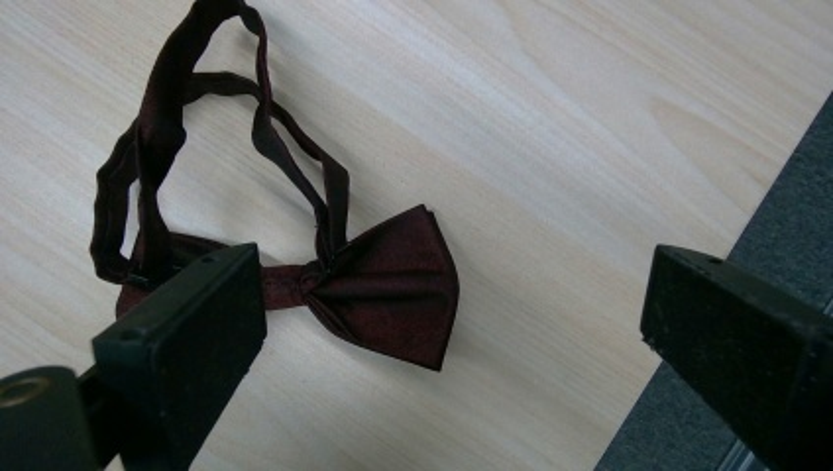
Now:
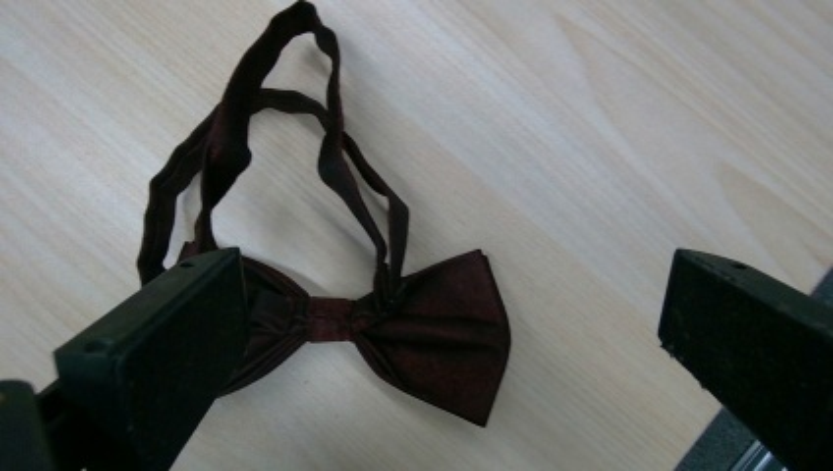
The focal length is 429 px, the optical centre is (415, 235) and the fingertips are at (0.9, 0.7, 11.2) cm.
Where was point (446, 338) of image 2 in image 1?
[394, 290]
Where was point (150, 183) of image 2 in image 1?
[97, 175]
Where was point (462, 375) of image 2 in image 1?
[413, 325]
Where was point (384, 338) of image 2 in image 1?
[335, 298]
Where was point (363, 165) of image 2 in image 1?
[301, 136]
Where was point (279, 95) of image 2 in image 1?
[213, 77]
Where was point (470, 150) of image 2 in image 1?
[406, 111]
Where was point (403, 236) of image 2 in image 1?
[344, 199]
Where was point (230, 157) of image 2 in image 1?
[163, 136]
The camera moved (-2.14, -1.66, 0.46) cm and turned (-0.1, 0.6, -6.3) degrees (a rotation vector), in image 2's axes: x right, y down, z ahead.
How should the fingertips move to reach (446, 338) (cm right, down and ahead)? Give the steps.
Match in image 1: (394, 290)
Lens distortion: small
Without the rotation = (394, 290) rotated by (0.1, -0.6, 6.3) degrees = (384, 286)
Disparity in x = 384 - 446 = -62 px
Pixels from centre = 384 - 415 = -31 px
Depth = (focal length · move right - pixels from centre · move ahead) / disparity = (429 · (-2.14) - (-31) · 0.46) / (-62) = (-918.06 - (-14.26)) / (-62) = -903.8 / (-62) = 14.6 cm
Right of the camera = (x - centre x) · depth / focal length = (446 - 415) · 14.6 / 429 = 1.1 cm
Down from the camera = (y - centre y) · depth / focal length = (338 - 235) · 14.6 / 429 = 3.5 cm
Offset = (right, down, depth) - fingertips = (1.1, 3.5, 14.6) - (0.9, 0.7, 11.2) = (0.2, 2.8, 3.4) cm
Would the fingertips close on that exact spot? no
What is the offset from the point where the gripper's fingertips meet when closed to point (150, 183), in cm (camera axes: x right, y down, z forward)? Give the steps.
Match in image 1: (97, 175)
Lens distortion: small
Without the rotation = (97, 175) rotated by (0.1, -0.6, 6.3) degrees = (99, 139)
Disparity in x = 99 - 150 = -51 px
Pixels from centre = 99 - 415 = -316 px
Depth = (focal length · move right - pixels from centre · move ahead) / disparity = (429 · (-2.14) - (-316) · 0.46) / (-51) = (-918.06 - (-145.36)) / (-51) = -772.7 / (-51) = 15.2 cm
Right of the camera = (x - centre x) · depth / focal length = (150 - 415) · 15.2 / 429 = -9.4 cm
Down from the camera = (y - centre y) · depth / focal length = (183 - 235) · 15.2 / 429 = -1.8 cm
Offset = (right, down, depth) - fingertips = (-9.4, -1.8, 15.2) - (0.9, 0.7, 11.2) = (-10.3, -2.5, 4.0) cm
Would the fingertips close on that exact spot? no
